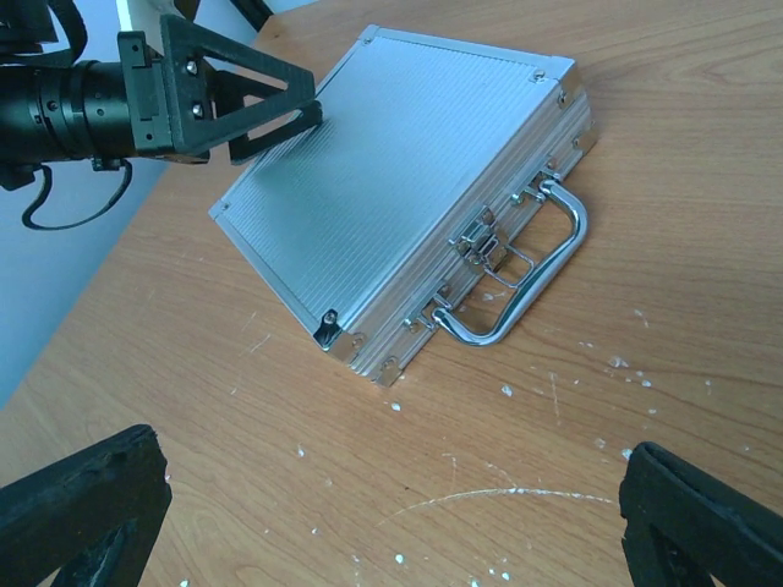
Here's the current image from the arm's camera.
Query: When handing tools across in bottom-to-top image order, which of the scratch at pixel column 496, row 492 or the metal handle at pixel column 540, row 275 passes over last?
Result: the metal handle
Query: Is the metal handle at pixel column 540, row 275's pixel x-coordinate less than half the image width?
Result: no
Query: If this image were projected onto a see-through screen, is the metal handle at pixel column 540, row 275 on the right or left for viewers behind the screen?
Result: left
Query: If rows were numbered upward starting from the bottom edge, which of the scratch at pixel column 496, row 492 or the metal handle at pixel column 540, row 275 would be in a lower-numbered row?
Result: the scratch
